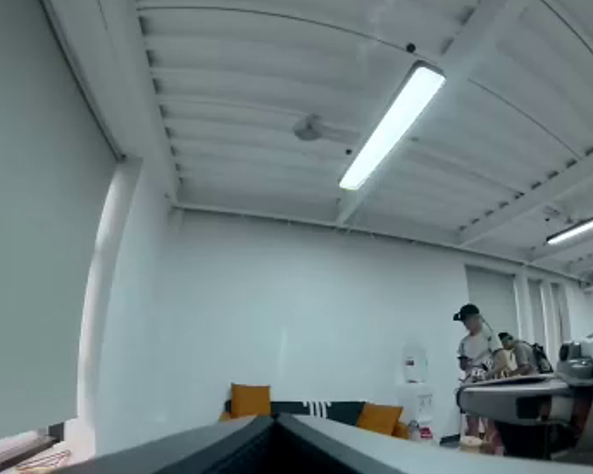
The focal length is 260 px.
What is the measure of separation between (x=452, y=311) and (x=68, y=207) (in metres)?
4.368

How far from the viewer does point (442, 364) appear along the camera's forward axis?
9.762 ft

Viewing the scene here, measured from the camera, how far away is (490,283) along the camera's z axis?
12.722ft

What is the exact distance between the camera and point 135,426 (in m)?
1.681

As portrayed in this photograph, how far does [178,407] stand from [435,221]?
3.960 m

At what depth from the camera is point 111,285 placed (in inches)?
59.00

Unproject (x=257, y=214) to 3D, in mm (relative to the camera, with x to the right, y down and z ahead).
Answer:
(-450, -269, 3042)

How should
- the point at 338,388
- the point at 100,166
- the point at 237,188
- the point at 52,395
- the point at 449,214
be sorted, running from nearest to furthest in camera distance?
the point at 52,395 → the point at 100,166 → the point at 338,388 → the point at 237,188 → the point at 449,214

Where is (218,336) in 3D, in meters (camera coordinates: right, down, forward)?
(-0.818, 1.032, 2.483)

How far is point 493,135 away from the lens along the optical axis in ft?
6.628

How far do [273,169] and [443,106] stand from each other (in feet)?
5.371

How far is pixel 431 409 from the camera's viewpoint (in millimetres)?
2420

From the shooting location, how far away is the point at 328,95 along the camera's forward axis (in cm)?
188.5

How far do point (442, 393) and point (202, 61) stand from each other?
427.8cm

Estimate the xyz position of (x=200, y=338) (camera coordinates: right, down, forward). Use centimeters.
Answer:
(-99.2, 103.8, 242.7)

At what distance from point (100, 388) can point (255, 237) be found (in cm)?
223.3

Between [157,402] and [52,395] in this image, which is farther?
[157,402]

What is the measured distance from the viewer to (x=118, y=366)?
59.38 inches

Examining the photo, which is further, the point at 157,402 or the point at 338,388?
the point at 338,388

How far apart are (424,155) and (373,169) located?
80.1 centimetres

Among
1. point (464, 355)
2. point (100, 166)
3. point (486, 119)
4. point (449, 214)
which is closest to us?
point (100, 166)

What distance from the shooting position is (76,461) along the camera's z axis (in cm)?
84.0
